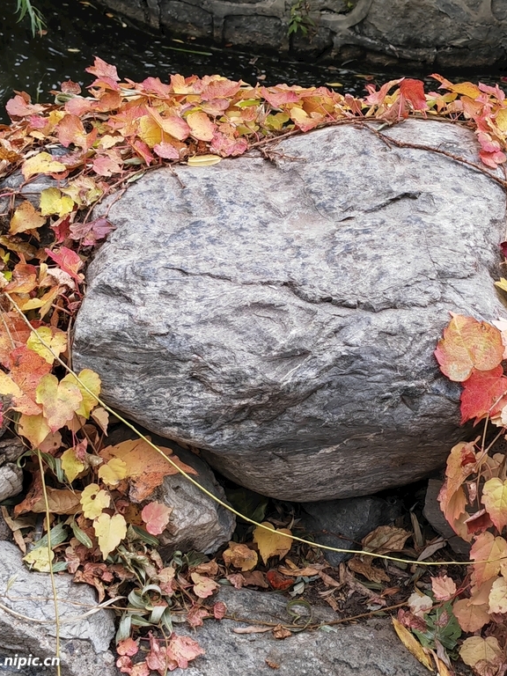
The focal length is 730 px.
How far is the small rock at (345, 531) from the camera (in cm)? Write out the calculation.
Edges: (301, 516), (398, 516)
Physical size ≈ 27.2 cm
Apparent size = 398 - 301 = 97 px
Depth = focal length × physical size / apparent size = 730 × 27.2 / 97 = 204.7 cm
